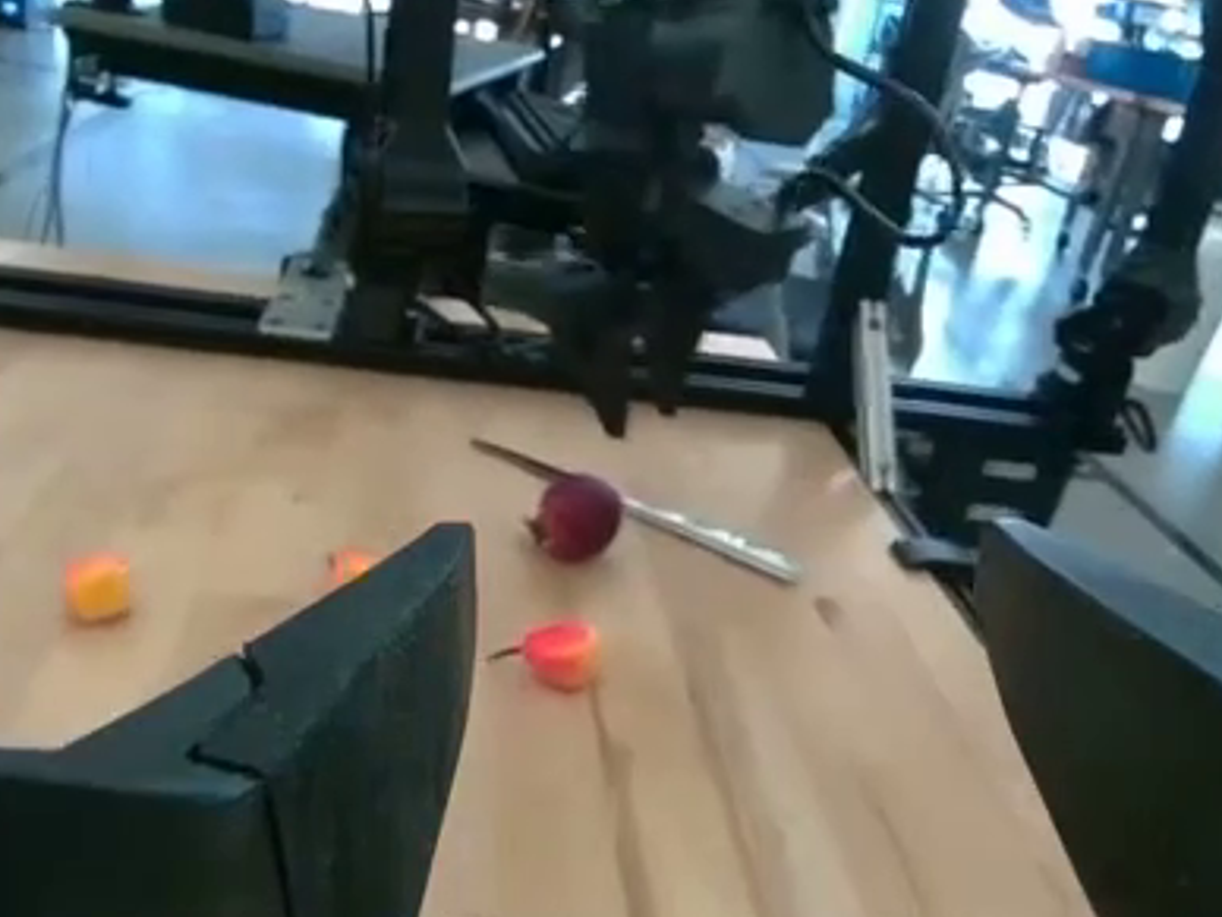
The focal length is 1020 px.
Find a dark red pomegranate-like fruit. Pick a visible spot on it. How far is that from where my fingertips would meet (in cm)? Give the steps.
Where the fingertips would meet: at (723, 557), depth ≈ 11.0 cm
Dark red pomegranate-like fruit: at (574, 524), depth ≈ 56.3 cm
Forward = object depth - fingertip depth = 56.3 - 11.0 = 45.3 cm
Right of the fingertips ≈ -4.0 cm
Down from the fingertips ≈ 6.1 cm
Distance = sqrt(forward^2 + right^2 + down^2) = sqrt(45.3^2 + (-4.0)^2 + 6.1^2) = 45.9 cm
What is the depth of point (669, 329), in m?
0.539
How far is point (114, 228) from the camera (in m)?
3.290
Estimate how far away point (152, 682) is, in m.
0.427
